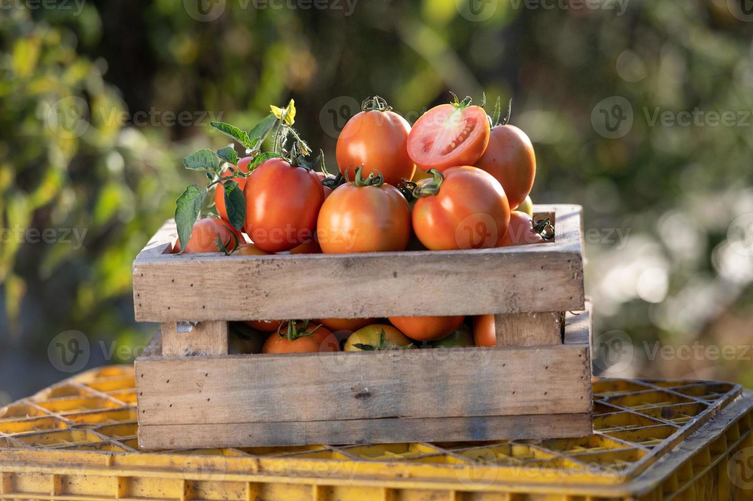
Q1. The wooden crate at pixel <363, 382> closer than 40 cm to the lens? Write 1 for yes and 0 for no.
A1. 0

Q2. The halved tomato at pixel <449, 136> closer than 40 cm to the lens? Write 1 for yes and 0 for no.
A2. 0

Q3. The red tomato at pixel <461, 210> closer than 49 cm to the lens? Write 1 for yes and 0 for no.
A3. 0

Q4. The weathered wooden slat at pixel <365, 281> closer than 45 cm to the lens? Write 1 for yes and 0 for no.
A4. 0

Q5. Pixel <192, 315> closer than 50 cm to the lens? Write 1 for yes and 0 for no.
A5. 0

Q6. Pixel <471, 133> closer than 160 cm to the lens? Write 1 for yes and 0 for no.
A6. 1

